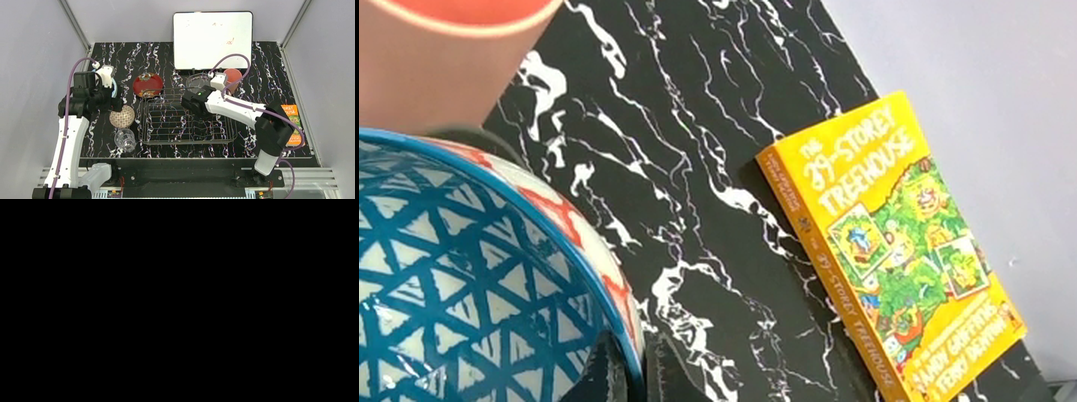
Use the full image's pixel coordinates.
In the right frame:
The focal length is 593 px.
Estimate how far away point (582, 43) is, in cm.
35.8
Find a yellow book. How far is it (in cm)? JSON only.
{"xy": [893, 252], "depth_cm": 38.9}
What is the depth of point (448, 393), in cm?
18.1
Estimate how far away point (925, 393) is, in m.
0.367
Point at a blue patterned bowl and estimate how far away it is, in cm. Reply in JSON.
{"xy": [386, 297], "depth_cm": 17.5}
